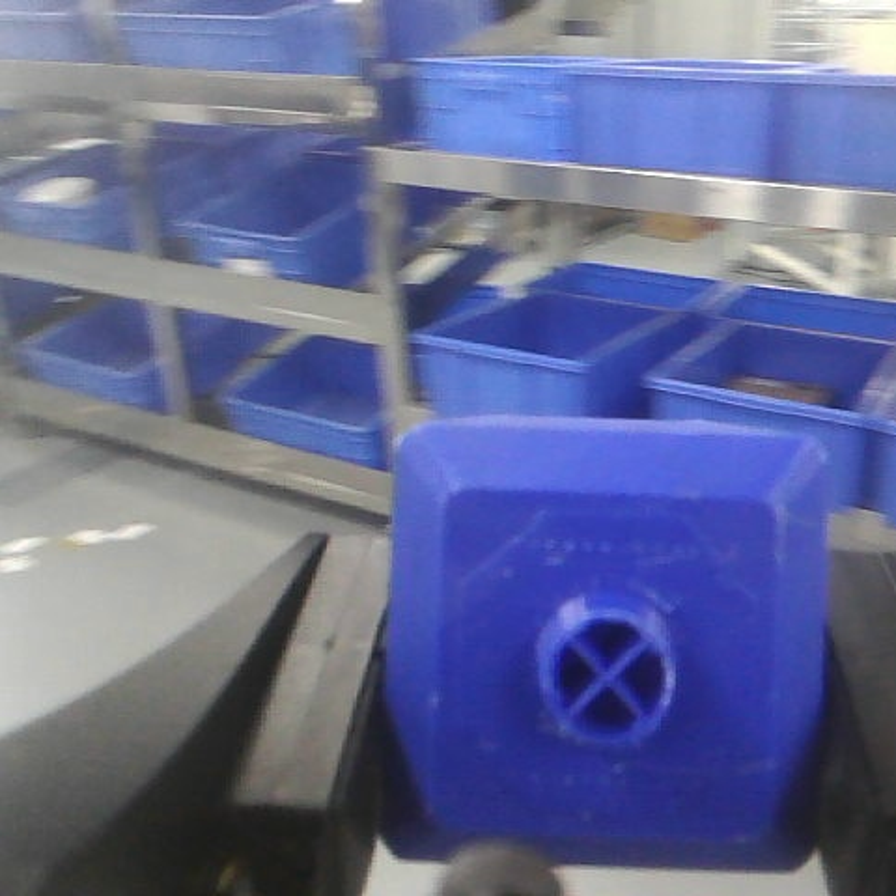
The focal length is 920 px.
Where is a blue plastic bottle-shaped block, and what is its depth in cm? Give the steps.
Pixel: (605, 672)
Opposite edges: (388, 635), (823, 647)
Span in pixels = √((823 - 388)² + (647 - 635)²) = 435 px
Real span ≈ 4.5 cm
Depth = focal length · real span / span in pixels = 920 · 4.5 / 435 = 9.5 cm
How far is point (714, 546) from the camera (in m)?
0.092
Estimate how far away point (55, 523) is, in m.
2.206
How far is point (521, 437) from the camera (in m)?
0.103
